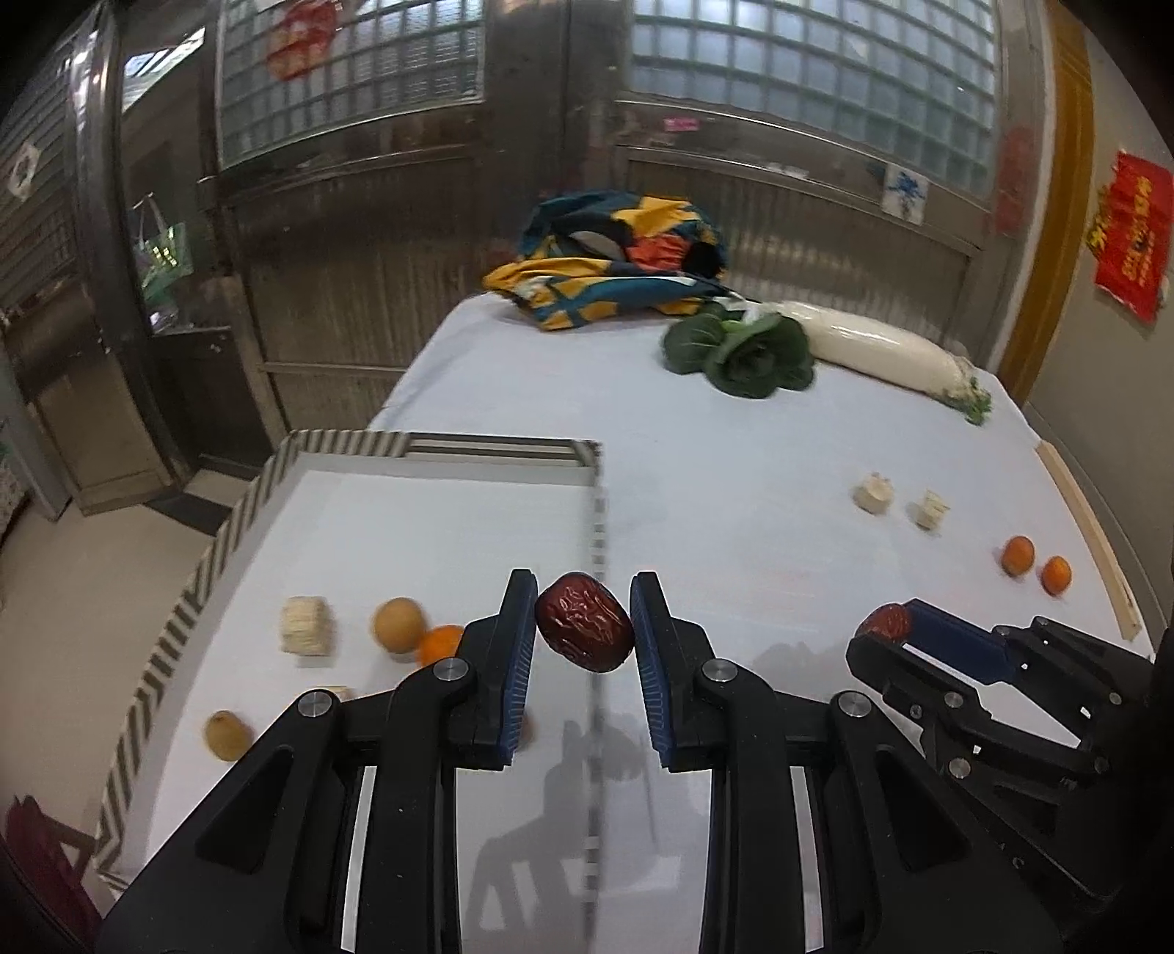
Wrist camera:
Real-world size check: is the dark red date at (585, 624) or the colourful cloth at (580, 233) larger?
the colourful cloth

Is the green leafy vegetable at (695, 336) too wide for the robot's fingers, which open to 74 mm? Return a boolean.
false

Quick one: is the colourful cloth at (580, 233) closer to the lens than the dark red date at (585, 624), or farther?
farther

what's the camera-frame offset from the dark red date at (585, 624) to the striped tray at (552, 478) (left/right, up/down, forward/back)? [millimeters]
20 mm to the left; 36 mm up; 188 mm forward

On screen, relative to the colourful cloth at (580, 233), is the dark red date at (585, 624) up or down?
down

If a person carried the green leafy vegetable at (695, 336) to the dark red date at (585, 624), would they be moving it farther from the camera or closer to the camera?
closer

